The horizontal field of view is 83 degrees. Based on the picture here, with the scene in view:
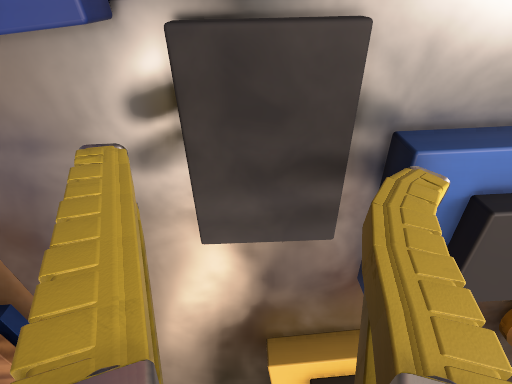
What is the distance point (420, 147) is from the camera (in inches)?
5.86

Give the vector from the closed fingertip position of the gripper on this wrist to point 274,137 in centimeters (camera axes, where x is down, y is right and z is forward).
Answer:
(-2.8, 0.7, 0.6)

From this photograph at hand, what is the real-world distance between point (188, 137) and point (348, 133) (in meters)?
0.084

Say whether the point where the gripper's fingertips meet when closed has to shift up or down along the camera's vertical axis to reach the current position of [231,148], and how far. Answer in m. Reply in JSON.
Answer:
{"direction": "up", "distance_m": 0.023}

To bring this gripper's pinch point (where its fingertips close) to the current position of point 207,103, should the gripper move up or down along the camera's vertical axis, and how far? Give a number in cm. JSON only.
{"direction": "up", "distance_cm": 4.2}

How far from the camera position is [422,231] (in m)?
0.094

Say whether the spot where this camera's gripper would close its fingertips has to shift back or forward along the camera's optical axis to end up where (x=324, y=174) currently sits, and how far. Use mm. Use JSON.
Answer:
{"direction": "forward", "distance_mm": 20}

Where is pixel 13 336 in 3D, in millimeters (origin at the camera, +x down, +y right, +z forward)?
(267, -448, 537)

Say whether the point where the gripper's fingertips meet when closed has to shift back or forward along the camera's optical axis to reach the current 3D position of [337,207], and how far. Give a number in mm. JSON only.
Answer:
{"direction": "forward", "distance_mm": 34}

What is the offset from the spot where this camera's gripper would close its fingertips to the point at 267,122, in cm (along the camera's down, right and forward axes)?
(-3.5, 0.3, 0.1)

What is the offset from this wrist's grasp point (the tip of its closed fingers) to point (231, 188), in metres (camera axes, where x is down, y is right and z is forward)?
(-0.001, -0.017, 0.023)

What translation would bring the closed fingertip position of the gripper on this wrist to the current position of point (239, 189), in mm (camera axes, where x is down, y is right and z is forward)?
(-1, -12, 23)

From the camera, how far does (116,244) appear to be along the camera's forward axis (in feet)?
0.264

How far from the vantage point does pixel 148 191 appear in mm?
186

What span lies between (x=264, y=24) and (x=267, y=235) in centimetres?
12.1

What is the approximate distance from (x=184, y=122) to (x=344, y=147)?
8.5 cm

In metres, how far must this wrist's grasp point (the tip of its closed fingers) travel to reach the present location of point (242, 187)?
0.025

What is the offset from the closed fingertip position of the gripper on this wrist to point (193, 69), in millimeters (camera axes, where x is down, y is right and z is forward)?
(-55, -31, -15)

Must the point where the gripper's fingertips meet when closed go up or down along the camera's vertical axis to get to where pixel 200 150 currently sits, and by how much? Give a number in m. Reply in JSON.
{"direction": "up", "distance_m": 0.021}

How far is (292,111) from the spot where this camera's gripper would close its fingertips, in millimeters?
42
